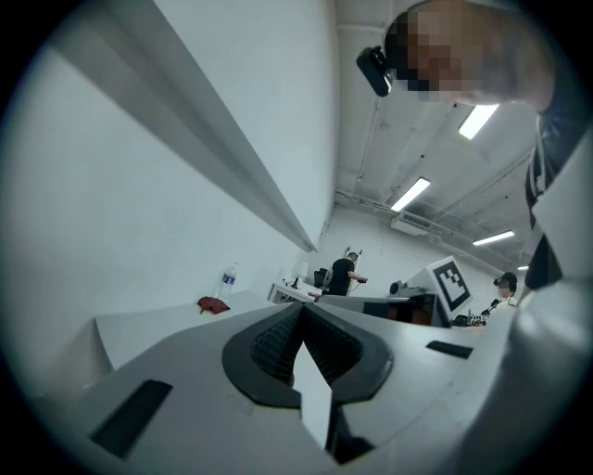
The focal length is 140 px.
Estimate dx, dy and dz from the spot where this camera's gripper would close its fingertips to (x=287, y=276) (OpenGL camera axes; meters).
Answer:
(-0.158, -0.560, -1.932)

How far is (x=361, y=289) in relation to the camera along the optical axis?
3.148 m

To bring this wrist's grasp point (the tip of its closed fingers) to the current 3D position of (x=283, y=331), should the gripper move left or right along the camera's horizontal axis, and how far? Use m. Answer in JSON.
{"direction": "left", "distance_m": 0.018}

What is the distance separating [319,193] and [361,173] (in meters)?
1.133

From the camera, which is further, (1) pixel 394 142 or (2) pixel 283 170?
(1) pixel 394 142

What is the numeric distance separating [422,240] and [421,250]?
1.007 ft

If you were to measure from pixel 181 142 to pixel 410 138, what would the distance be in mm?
2414

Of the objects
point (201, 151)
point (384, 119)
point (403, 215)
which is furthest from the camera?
point (403, 215)

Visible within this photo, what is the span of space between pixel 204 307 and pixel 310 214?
4.152 feet

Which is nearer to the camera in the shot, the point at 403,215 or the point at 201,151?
the point at 201,151

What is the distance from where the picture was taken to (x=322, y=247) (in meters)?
3.580

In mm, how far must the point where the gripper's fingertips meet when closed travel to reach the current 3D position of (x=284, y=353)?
45

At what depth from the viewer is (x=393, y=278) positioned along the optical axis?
306.7cm

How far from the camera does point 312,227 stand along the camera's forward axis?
185.0 cm

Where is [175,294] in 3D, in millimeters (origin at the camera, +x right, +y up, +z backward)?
(-510, -245, -450)

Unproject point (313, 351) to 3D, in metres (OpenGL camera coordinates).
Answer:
(0.012, -0.086, -0.087)

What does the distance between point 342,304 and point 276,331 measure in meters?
0.086

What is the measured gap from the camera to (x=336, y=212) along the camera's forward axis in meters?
3.735

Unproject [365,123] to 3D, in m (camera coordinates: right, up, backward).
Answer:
(0.860, 1.425, -1.394)

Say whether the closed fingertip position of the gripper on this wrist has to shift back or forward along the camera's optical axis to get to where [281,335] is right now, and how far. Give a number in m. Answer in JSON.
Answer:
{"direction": "back", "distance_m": 0.032}

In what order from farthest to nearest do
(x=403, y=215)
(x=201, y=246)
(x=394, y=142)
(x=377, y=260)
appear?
(x=377, y=260) → (x=403, y=215) → (x=394, y=142) → (x=201, y=246)

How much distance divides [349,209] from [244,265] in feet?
11.357

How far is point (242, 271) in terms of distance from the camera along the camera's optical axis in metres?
0.900

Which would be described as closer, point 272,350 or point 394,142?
point 272,350

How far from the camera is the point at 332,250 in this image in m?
3.521

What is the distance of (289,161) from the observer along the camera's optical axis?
0.685 metres

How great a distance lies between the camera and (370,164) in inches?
84.07
